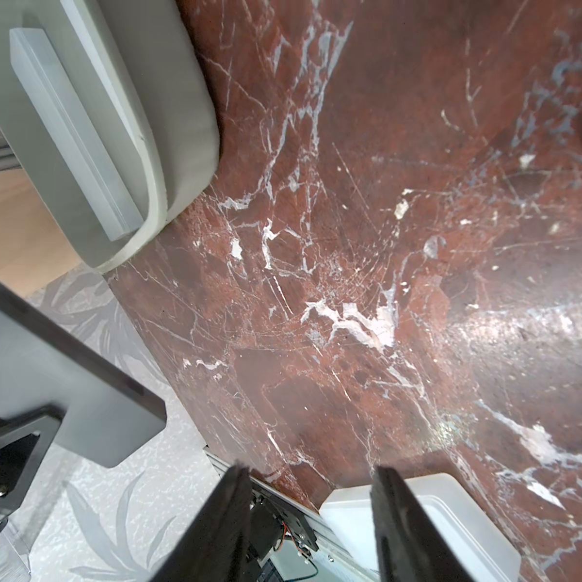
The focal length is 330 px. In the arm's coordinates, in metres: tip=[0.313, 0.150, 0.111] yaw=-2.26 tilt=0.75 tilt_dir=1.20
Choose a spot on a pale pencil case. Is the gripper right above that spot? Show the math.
Pale pencil case: at (70, 136)
Where the gripper would land: (457, 297)
Offset right in the image ≈ -0.389 m
Offset up in the image ≈ 0.006 m
Image right, in the arm's axes = (cos(yaw), sin(yaw)) = (cos(-2.26), sin(-2.26)) = (-0.636, -0.772)
Image up, in the arm's axes = (-sin(yaw), cos(yaw)) = (0.772, -0.636)
Move = offset right × image right + offset up × image up = -0.389 × (-0.636, -0.772) + 0.006 × (0.772, -0.636) = (0.252, 0.296) m
Goal = tip + move = (0.313, 0.150) + (0.252, 0.296) = (0.565, 0.446) m
Distance to move = √(0.252² + 0.296²) = 0.389 m
Lined up (within 0.02 m)? 0.389 ≥ 0.02, so no
